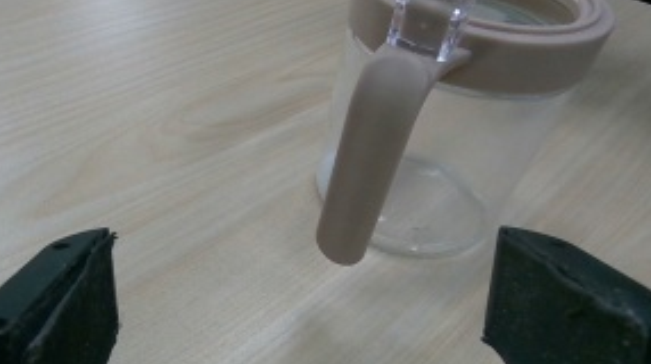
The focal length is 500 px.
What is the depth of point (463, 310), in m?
0.18
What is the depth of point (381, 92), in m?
0.13
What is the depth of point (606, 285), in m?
0.07
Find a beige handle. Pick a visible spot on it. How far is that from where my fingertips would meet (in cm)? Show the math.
Where the fingertips would meet: pixel (306, 251), depth ≈ 11.4 cm
Beige handle: pixel (399, 76), depth ≈ 12.5 cm
Forward = object depth - fingertip depth = 12.5 - 11.4 = 1.1 cm
Right of the fingertips ≈ 2.5 cm
Down from the fingertips ≈ -4.4 cm
Straight-line distance = √(forward² + right² + down²) = √(1.1² + 2.5² + (-4.4)²) = 5.2 cm
